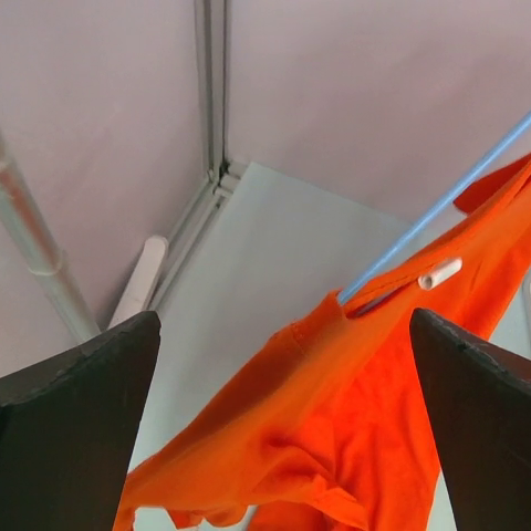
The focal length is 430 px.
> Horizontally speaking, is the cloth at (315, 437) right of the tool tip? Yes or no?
Yes.
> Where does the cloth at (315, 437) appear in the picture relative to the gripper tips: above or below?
Below.
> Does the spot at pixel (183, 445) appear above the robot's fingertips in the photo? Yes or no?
No.
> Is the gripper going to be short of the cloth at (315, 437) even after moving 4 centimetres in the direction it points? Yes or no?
Yes.
